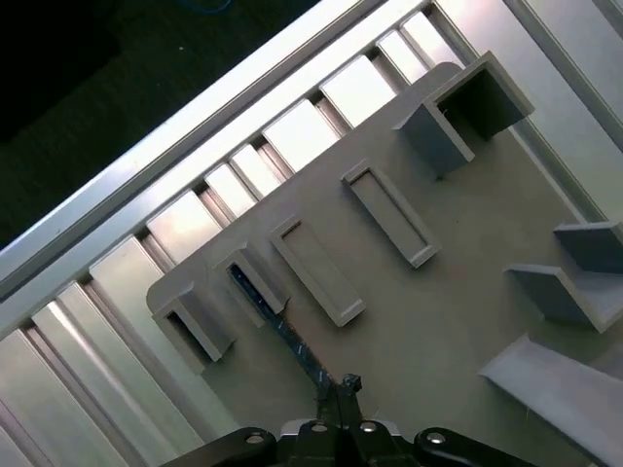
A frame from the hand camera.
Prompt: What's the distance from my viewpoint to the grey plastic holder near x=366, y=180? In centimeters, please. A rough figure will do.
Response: roughly 19 cm

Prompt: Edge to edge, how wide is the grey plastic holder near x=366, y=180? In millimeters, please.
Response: roughly 18 mm

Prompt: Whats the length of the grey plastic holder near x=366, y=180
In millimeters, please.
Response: roughly 57 mm

